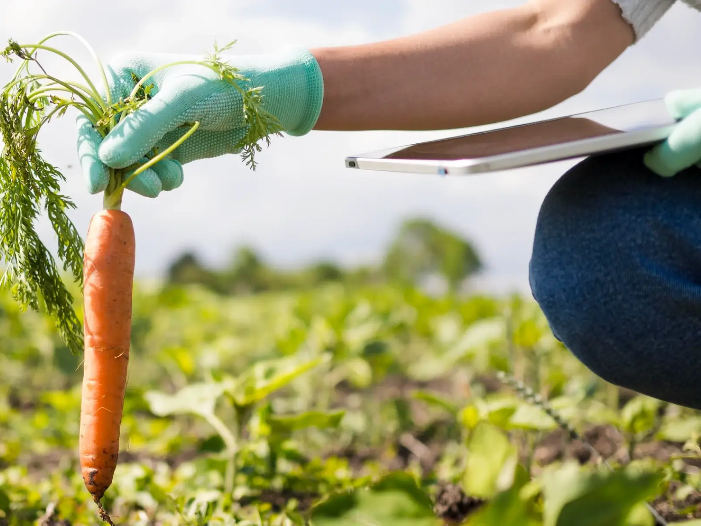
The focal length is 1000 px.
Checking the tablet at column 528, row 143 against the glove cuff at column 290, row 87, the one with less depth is the tablet.
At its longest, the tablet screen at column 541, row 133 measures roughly 19.4cm.
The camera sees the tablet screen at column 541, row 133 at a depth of 67.2cm.
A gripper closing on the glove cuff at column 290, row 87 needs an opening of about 6.3cm.
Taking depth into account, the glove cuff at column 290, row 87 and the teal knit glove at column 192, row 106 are 7.7cm apart.
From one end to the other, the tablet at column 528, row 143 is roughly 21.3cm.
